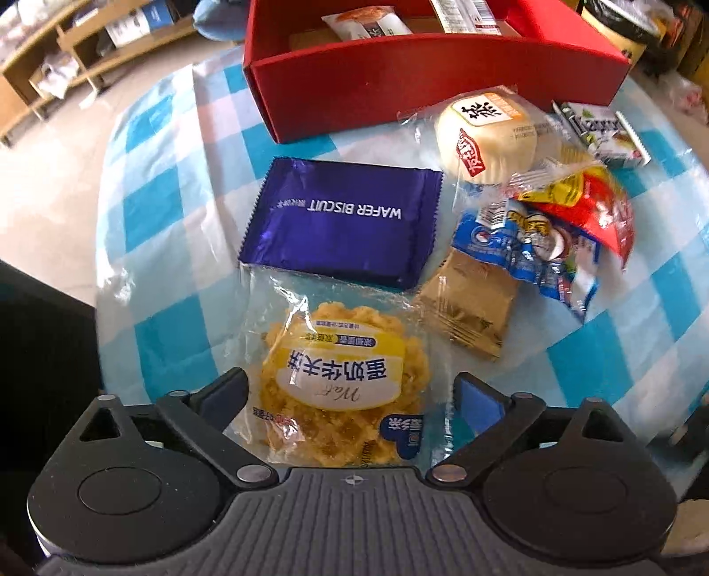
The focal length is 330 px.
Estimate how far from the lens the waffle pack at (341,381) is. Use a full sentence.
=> From the viewpoint of this photo, the waffle pack at (341,381) is 5.0 inches away.
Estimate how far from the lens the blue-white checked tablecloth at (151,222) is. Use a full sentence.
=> From the viewpoint of this photo, the blue-white checked tablecloth at (151,222) is 7.7 inches away.
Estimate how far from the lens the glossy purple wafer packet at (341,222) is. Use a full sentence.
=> From the viewpoint of this photo, the glossy purple wafer packet at (341,222) is 6.6 inches away.
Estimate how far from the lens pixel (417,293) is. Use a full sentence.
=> From the viewpoint of this photo, pixel (417,293) is 6.4 inches away.
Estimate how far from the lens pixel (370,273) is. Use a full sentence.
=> From the viewpoint of this photo, pixel (370,273) is 6.3 inches away.
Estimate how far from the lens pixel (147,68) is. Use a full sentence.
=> From the viewpoint of this photo, pixel (147,68) is 27.6 inches away.
